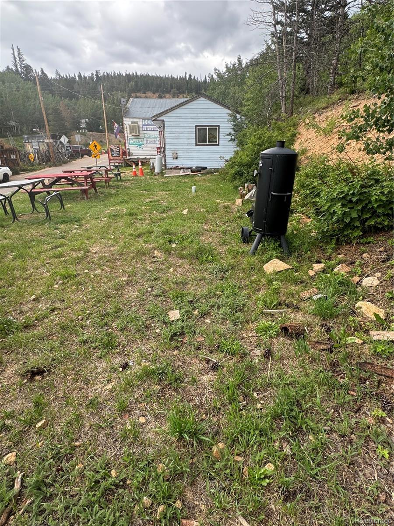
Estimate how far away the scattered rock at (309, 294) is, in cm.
280.9
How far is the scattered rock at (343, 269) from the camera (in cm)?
300.6
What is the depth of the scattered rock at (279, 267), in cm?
337.3
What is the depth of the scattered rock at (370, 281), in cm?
268.4
